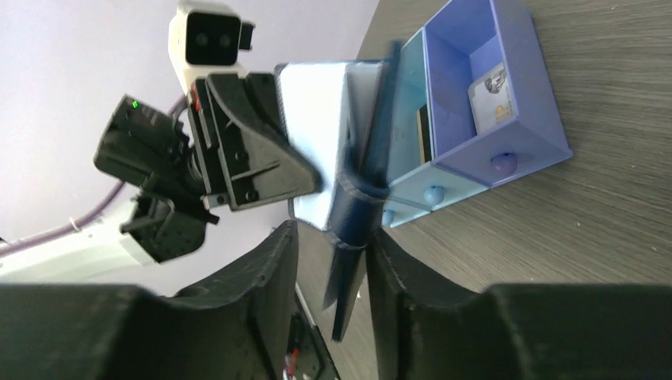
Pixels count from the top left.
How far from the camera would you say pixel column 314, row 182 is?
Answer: ~19.8 cm
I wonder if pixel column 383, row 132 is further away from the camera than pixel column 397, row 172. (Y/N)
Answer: N
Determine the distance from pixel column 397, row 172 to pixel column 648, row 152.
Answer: ~19.8 cm
